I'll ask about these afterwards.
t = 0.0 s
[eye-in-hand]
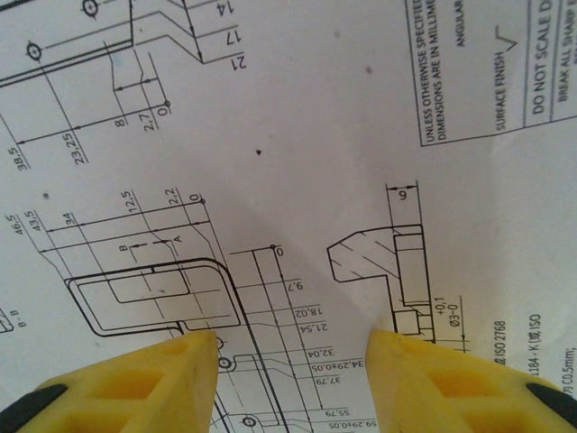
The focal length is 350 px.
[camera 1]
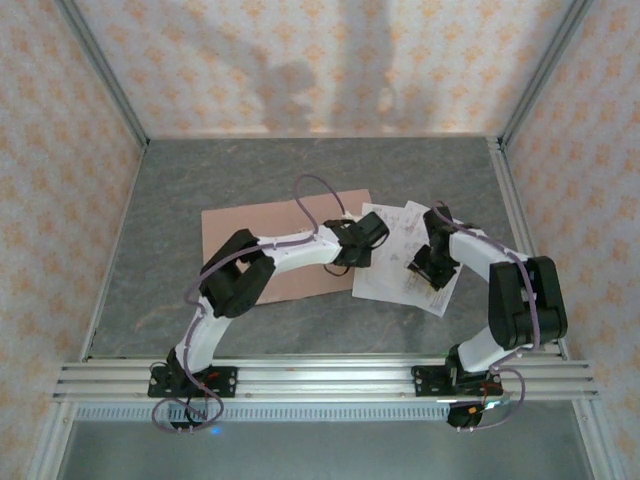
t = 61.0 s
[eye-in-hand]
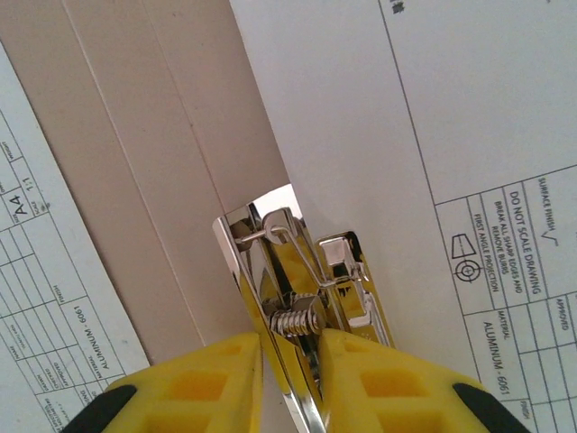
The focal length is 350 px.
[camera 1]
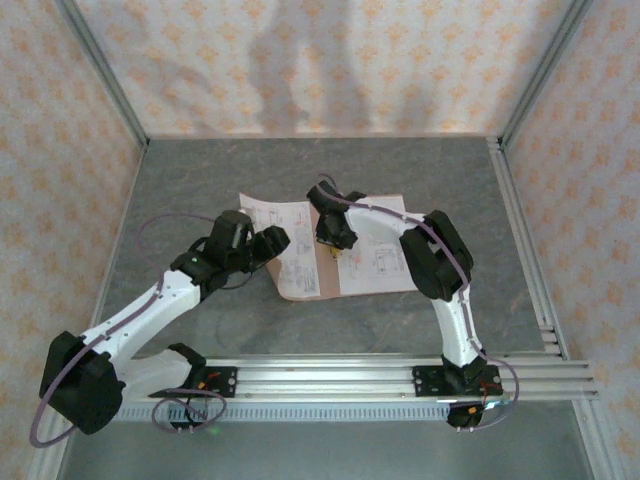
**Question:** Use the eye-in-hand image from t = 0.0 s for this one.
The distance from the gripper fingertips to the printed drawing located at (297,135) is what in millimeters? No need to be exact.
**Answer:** 55 mm

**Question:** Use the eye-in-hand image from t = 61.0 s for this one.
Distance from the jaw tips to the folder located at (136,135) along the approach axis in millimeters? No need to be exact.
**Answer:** 21 mm

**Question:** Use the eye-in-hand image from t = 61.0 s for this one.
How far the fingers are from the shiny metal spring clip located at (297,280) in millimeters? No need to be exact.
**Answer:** 18 mm

